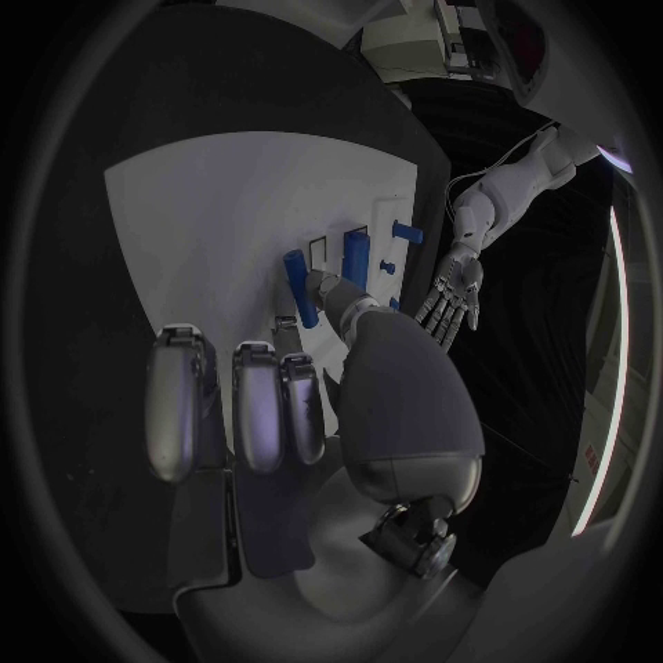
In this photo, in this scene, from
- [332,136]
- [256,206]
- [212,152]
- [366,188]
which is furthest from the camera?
[366,188]

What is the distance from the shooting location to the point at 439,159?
1.194 ft

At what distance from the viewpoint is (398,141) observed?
204mm

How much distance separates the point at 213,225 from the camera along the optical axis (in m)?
0.093

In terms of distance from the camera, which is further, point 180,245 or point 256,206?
point 256,206

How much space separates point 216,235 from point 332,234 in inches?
3.68

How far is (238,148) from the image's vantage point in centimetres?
8.5

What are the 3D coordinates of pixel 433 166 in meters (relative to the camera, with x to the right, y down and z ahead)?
(0.254, -0.315, 0.335)

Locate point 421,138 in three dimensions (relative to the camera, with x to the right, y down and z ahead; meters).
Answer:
(0.183, -0.295, 0.255)

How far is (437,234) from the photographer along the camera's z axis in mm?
541

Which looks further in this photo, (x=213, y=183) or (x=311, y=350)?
(x=311, y=350)

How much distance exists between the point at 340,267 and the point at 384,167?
136mm

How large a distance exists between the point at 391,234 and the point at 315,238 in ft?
0.504

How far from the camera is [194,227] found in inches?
3.32

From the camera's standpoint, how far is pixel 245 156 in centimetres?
9.1

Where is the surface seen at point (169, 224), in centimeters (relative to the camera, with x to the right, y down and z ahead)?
(-8.5, -4.6, 7.3)

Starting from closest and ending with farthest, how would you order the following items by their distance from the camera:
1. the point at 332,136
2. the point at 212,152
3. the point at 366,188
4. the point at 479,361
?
the point at 212,152 → the point at 332,136 → the point at 366,188 → the point at 479,361

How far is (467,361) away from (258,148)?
103.0cm

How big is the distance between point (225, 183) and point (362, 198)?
0.149 metres

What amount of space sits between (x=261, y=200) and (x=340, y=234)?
74 mm

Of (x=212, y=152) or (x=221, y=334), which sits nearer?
(x=212, y=152)

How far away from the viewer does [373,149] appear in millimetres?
174

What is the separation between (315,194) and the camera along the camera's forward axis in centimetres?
14.1
